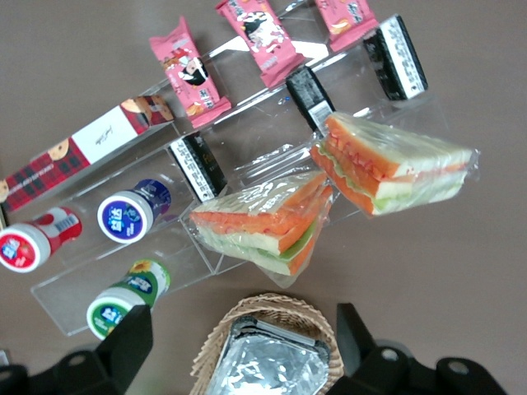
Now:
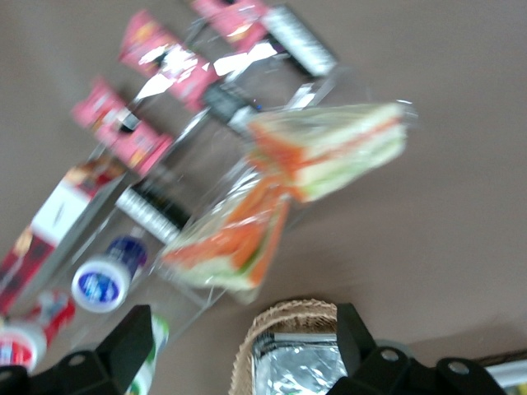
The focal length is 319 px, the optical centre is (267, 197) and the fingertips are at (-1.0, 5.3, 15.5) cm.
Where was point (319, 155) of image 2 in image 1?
[402, 175]
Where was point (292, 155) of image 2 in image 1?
[376, 166]
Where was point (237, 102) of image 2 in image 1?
[321, 93]
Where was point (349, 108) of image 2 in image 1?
[428, 139]
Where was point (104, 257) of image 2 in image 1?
[134, 194]
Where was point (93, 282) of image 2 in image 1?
[119, 214]
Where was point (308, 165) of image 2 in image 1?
[388, 181]
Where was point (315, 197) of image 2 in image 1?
[380, 212]
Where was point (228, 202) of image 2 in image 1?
[279, 185]
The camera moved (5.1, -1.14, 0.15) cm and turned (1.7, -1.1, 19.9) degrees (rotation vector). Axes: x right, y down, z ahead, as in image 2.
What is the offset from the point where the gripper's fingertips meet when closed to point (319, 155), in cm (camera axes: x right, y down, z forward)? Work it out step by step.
Same point in image 1: (402, 175)
Lens distortion: small
With the camera's turn undone = (402, 175) rotated by (-1.7, 1.1, -19.9) degrees = (395, 138)
Disparity in x = 395 - 319 = 76 px
Pixels from centre = 395 - 267 = 128 px
Depth = (focal length × move right - pixels from centre × move ahead) / disparity = (319 × 5.1 - 128 × 0.15) / 76 = (1626.9 - 19.2) / 76 = 1607.7 / 76 = 21.2 cm
Right of the camera = (x - centre x) × depth / focal length = (319 - 267) × 21.2 / 319 = 3.5 cm
Down from the camera = (y - centre y) × depth / focal length = (155 - 197) × 21.2 / 319 = -2.8 cm
Offset = (right, down, depth) - fingertips = (3.5, -2.8, 21.2) - (-1.0, 5.3, 15.5) = (4.5, -8.1, 5.7) cm
Would the fingertips close on that exact spot? no
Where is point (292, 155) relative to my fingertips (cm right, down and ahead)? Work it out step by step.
Same point in image 1: (376, 166)
Lens distortion: small
With the camera's turn undone = (376, 166) rotated by (-1.7, 1.1, -19.9) degrees = (367, 139)
Disparity in x = 367 - 292 = 75 px
Pixels from centre = 367 - 267 = 100 px
Depth = (focal length × move right - pixels from centre × move ahead) / disparity = (319 × 5.1 - 100 × 0.15) / 75 = (1626.9 - 15) / 75 = 1611.9 / 75 = 21.5 cm
Right of the camera = (x - centre x) × depth / focal length = (292 - 267) × 21.5 / 319 = 1.7 cm
Down from the camera = (y - centre y) × depth / focal length = (155 - 197) × 21.5 / 319 = -2.8 cm
Offset = (right, down, depth) - fingertips = (1.7, -2.8, 21.5) - (-1.0, 5.3, 15.5) = (2.7, -8.1, 6.0) cm
Would the fingertips close on that exact spot? no
